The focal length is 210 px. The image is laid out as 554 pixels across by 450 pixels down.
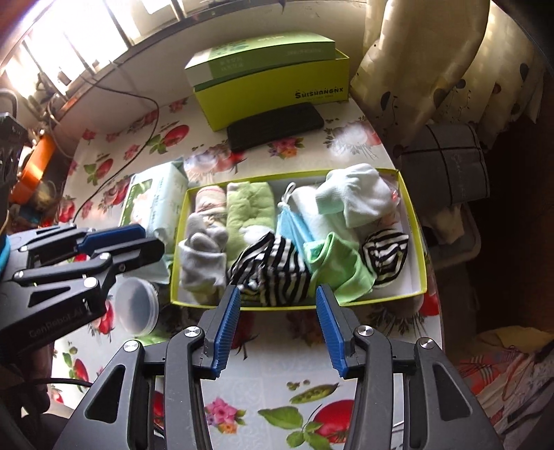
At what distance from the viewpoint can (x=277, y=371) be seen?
0.203 meters

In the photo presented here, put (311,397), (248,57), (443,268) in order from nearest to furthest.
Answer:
(311,397)
(248,57)
(443,268)

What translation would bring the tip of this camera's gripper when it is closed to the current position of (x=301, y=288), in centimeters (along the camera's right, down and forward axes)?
(2.3, 1.5, 7.1)

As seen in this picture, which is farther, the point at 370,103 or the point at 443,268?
the point at 443,268

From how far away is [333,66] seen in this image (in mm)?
271

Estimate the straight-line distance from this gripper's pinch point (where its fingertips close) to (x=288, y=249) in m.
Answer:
0.070

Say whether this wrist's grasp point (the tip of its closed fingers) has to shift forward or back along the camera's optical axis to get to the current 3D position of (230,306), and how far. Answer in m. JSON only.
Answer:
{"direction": "back", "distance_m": 0.030}

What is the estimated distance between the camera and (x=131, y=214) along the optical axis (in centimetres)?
23.5

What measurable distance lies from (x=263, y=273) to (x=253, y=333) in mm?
84

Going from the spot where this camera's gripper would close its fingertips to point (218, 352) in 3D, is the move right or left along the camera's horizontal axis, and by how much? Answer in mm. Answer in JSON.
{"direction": "left", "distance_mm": 23}

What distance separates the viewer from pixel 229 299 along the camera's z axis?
10.4cm

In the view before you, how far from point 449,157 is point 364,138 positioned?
347 millimetres

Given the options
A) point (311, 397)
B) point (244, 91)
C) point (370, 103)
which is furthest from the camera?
point (370, 103)

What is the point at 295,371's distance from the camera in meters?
0.200

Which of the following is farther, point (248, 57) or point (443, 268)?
point (443, 268)

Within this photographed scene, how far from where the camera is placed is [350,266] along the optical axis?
0.653 feet

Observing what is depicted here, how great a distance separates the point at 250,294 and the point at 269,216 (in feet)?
0.301

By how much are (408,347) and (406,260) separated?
17.8 centimetres

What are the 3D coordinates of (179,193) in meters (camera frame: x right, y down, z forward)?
(-0.140, -0.061, 0.282)

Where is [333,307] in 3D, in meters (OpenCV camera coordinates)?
(0.027, 0.034, 0.095)

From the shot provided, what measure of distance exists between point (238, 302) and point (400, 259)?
0.181 m

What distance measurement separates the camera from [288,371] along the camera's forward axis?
0.662 feet

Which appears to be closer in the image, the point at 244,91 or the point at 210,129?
the point at 244,91

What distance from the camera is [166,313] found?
248mm

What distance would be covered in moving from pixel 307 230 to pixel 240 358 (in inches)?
6.53

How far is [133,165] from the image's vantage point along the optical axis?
0.383 metres

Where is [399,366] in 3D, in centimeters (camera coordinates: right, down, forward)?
(4.8, 5.1, 6.2)
